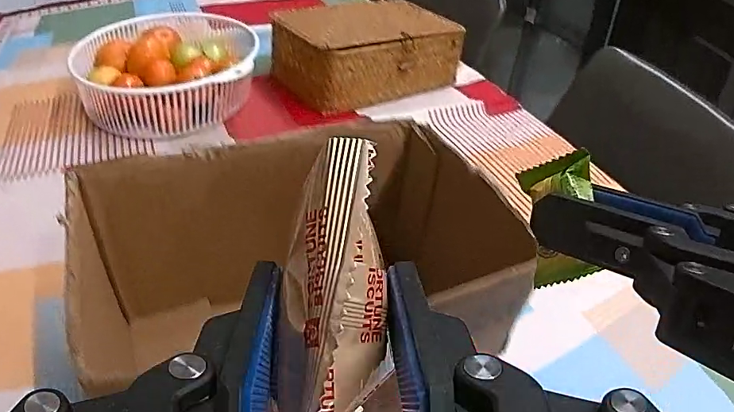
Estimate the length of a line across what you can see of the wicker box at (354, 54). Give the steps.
Physical span ≈ 29.3 cm
Opposite edges: (270, 69), (465, 36)
Span in pixels = √((465 − 270)² + (69 − 36)²) = 198 px
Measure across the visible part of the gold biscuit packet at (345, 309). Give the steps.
Physical span ≈ 2.5 cm
Opposite edges: (278, 304), (387, 313)
Span in pixels = √((387 − 278)² + (313 − 304)²) = 109 px
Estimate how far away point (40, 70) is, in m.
0.701
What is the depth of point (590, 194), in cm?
14.6
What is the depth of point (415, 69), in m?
0.674
